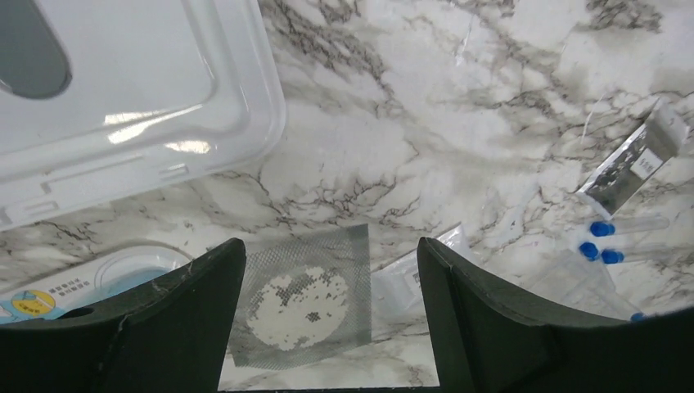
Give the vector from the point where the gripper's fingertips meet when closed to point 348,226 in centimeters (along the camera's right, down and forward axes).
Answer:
(0.6, 0.0, 11.5)

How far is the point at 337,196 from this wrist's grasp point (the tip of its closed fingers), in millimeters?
103

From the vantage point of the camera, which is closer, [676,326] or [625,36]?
[676,326]

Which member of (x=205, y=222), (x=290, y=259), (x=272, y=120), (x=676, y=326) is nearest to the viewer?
(x=676, y=326)

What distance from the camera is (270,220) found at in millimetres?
246

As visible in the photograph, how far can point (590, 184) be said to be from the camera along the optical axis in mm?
299

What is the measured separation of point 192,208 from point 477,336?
198 millimetres

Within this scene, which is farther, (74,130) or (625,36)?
(625,36)

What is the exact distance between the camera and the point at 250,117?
19.6 cm

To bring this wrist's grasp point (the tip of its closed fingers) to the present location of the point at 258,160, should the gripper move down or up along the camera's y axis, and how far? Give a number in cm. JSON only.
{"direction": "up", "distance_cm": 4.5}

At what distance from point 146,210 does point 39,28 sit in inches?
4.17

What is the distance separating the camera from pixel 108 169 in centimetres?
19.3

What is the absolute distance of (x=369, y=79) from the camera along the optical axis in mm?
217

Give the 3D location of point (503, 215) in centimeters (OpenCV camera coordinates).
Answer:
(12.8, 1.2, 29.5)

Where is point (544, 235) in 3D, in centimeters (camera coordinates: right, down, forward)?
(17.5, 3.1, 31.8)

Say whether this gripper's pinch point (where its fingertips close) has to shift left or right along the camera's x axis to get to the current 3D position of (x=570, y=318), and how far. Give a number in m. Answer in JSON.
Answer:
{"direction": "right", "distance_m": 0.047}

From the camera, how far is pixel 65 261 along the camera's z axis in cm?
22.5

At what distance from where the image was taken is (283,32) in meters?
0.19

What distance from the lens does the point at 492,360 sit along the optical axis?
7.6 centimetres

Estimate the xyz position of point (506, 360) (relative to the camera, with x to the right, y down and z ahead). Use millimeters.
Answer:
(31, 32, 70)

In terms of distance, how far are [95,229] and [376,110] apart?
19.2cm

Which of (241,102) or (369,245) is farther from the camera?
(369,245)

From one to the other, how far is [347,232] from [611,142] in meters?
0.23

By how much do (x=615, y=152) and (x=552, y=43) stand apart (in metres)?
0.12

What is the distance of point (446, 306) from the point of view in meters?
0.11

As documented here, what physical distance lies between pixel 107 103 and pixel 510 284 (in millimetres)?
198

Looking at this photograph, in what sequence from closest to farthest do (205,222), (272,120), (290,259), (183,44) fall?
(183,44)
(272,120)
(205,222)
(290,259)
